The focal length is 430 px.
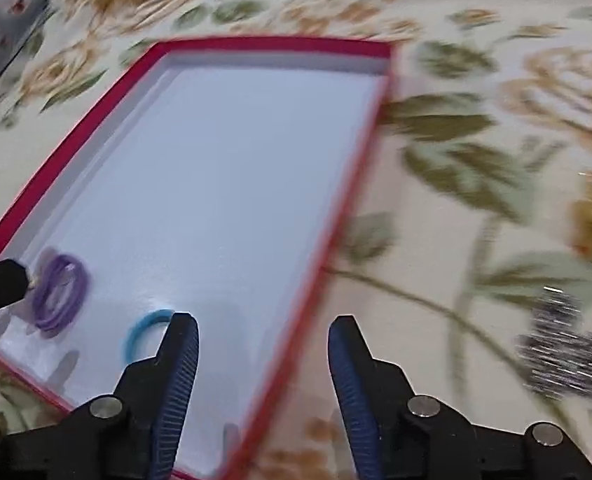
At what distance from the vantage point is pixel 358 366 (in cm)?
9.8

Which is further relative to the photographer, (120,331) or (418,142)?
(418,142)

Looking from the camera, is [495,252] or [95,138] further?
[95,138]

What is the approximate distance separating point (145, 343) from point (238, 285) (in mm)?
57

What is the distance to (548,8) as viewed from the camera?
282mm

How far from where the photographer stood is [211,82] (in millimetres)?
332

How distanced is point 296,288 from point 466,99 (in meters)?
0.17

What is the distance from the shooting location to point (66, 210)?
0.28 meters

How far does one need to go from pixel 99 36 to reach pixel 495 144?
1.681 feet

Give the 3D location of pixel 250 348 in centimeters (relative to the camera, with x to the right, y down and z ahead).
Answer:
(-2.1, 5.1, 19.7)

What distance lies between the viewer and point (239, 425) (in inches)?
6.93

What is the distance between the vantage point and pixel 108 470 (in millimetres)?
64

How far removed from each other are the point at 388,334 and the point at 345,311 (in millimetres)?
24

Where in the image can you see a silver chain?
(576, 354)

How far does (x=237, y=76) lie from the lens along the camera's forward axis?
32.9 cm

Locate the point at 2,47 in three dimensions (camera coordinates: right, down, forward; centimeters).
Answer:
(-47.3, -31.0, 53.1)

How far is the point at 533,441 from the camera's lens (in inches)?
2.76

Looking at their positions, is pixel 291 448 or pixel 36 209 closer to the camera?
pixel 291 448
